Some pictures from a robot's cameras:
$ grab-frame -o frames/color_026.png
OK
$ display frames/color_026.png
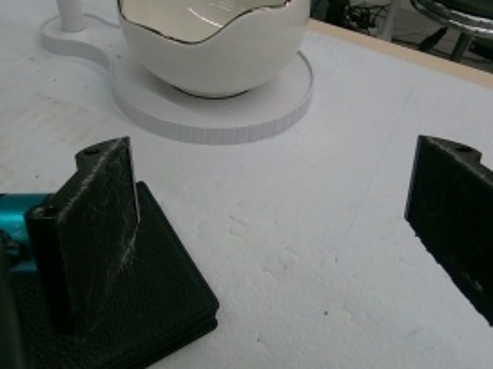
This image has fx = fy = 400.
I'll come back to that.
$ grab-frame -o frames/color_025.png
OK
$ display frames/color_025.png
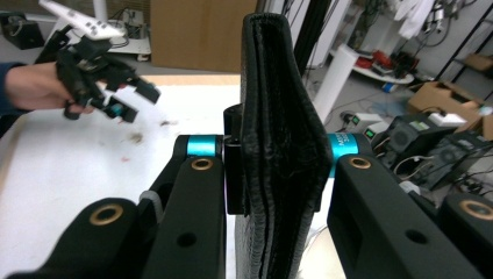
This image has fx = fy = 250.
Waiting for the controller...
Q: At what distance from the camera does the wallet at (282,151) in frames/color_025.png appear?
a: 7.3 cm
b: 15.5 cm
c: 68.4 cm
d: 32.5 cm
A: a: 7.3 cm
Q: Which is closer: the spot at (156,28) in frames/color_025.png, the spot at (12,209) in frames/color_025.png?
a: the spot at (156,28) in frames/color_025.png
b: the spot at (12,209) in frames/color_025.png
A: b: the spot at (12,209) in frames/color_025.png
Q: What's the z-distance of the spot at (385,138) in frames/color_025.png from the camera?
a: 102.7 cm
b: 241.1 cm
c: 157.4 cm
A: c: 157.4 cm
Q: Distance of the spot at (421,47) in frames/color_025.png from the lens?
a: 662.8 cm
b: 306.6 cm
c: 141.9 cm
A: b: 306.6 cm
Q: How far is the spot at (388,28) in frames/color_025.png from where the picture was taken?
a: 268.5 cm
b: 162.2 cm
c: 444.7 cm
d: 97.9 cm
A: a: 268.5 cm
